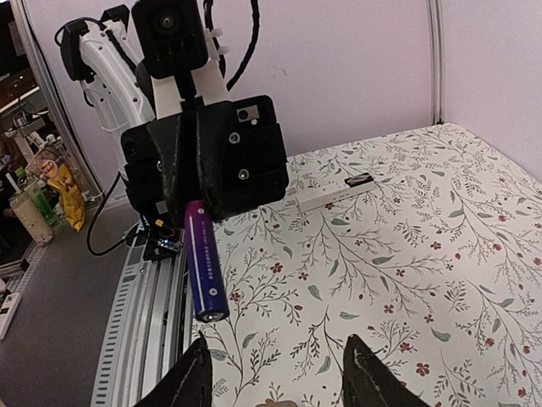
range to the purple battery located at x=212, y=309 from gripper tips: 4cm
